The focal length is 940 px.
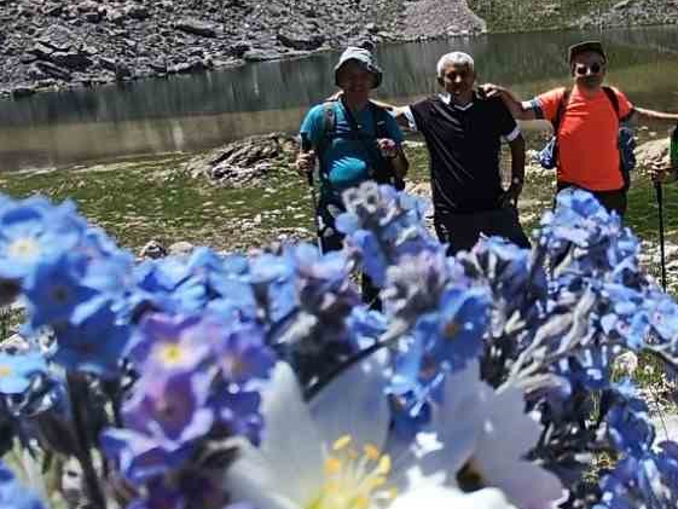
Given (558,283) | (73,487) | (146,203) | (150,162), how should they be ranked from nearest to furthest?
(73,487)
(558,283)
(146,203)
(150,162)

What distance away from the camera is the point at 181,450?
0.92 metres

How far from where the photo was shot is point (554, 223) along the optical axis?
177 cm

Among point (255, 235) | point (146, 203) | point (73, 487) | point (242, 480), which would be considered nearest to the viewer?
point (242, 480)

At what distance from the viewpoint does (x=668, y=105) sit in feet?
105

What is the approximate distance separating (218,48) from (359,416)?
7995cm

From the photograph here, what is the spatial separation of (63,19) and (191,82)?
71.0 ft

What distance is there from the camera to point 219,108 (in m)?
50.7

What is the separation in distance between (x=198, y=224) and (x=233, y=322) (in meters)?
20.0

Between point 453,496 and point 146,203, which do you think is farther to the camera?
point 146,203

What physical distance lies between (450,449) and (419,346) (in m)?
0.13

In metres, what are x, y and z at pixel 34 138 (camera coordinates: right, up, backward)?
(-13.64, 5.43, -45.15)

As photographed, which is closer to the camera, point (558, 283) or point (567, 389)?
point (567, 389)

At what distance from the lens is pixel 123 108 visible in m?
54.2

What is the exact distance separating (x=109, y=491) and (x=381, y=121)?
7.86 metres

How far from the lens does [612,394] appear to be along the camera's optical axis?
152 cm

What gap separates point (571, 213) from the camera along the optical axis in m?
1.84

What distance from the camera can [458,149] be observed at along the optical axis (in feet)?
28.1

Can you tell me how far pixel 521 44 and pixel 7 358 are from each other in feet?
235

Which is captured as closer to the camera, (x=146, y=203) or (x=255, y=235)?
(x=255, y=235)

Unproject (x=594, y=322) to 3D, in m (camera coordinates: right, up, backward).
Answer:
(0.41, -0.11, -1.47)

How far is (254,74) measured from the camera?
68164 mm

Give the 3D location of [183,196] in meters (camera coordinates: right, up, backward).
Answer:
(-3.74, 1.49, -24.02)
